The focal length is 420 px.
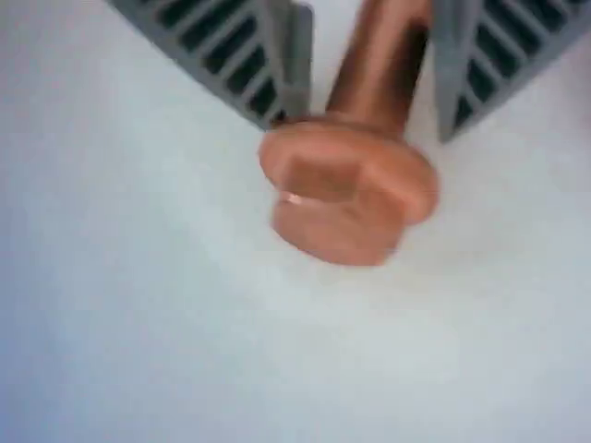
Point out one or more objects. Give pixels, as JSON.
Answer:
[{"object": "copper bolt", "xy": [346, 194]}]

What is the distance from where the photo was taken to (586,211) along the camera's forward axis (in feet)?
0.39

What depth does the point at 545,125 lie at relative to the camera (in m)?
0.11

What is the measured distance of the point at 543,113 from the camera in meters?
0.11

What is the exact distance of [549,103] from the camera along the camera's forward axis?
0.353ft
